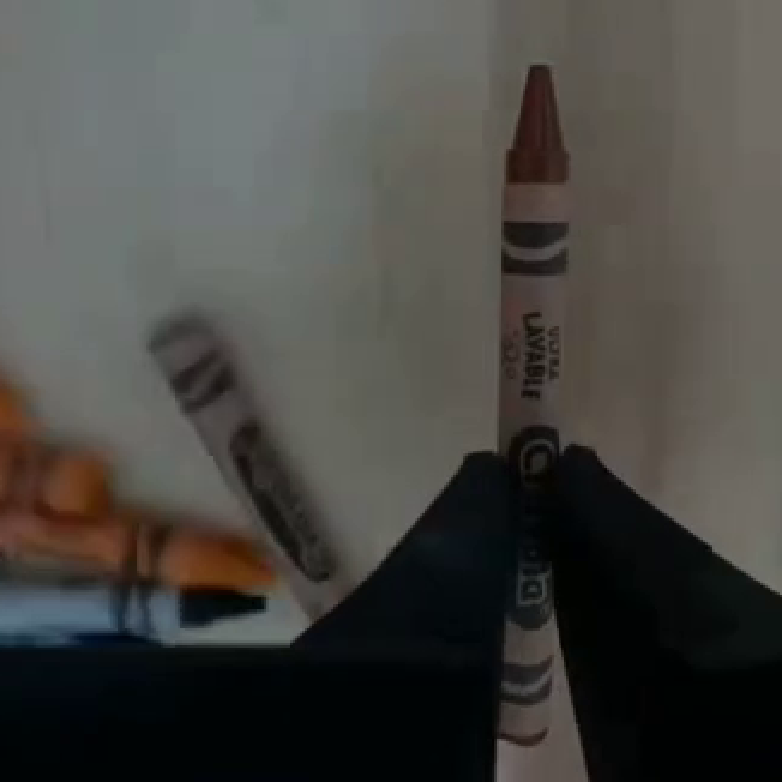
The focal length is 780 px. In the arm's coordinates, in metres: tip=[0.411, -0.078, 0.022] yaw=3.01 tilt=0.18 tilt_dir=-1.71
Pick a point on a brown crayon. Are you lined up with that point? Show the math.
Brown crayon: at (531, 329)
Going straight down, the gripper lands at: (515, 438)
Gap right in the image ≈ -0.001 m
Gap up in the image ≈ 0.023 m
Image right, in the arm's axes = (cos(yaw), sin(yaw)) = (cos(3.01), sin(3.01)) = (-0.991, 0.131)
Image up, in the arm's axes = (-sin(yaw), cos(yaw)) = (-0.131, -0.991)
Move = gap right · image right + gap up · image up = -0.001 · (-0.991, 0.131) + 0.023 · (-0.131, -0.991) = (-0.002, -0.023) m
Target = tip + move = (0.411, -0.078) + (-0.002, -0.023) = (0.409, -0.101) m
Distance to move = √((-0.002)² + (-0.023)²) = 0.023 m
Lined up (within 0.02 m)? 0.023 ≥ 0.02, so no
